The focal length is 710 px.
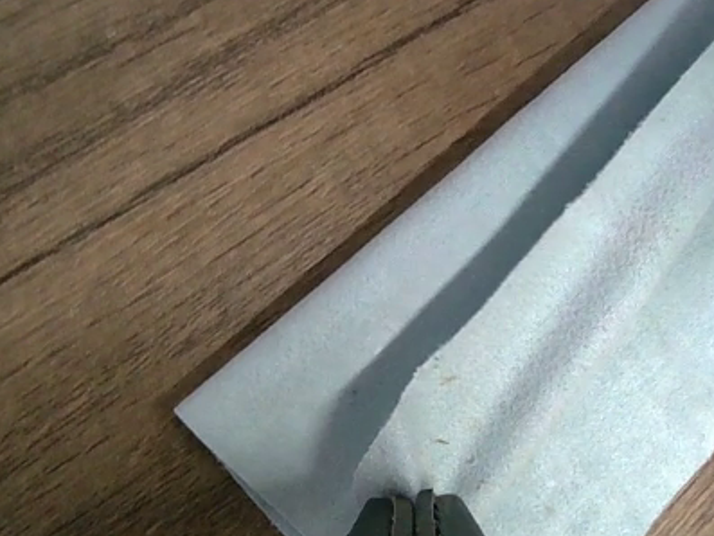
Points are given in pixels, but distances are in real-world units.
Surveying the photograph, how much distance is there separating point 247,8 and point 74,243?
0.139ft

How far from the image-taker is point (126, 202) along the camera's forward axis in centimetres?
10.0

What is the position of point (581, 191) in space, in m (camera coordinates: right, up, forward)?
(0.037, 0.013, 0.113)

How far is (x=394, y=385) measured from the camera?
0.346 ft

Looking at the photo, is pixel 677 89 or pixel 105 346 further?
pixel 677 89

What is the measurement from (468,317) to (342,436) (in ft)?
0.086

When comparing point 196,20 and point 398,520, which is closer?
point 398,520

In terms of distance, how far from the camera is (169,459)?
0.320ft

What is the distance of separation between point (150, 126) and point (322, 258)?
3.0cm

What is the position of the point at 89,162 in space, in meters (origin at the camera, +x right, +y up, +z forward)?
(-0.036, 0.014, 0.099)

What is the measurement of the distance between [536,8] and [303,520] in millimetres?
91

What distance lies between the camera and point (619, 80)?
0.117 metres

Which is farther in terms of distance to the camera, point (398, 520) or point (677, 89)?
point (677, 89)

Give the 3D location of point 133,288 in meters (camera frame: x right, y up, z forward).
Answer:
(-0.030, -0.003, 0.099)

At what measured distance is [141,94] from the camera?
0.333 ft

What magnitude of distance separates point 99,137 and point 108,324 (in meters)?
0.026

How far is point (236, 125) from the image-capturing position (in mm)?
104

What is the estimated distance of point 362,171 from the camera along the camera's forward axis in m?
0.108

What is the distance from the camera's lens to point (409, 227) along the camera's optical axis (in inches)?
4.25

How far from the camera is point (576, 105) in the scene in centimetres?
11.5

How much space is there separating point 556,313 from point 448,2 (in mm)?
53
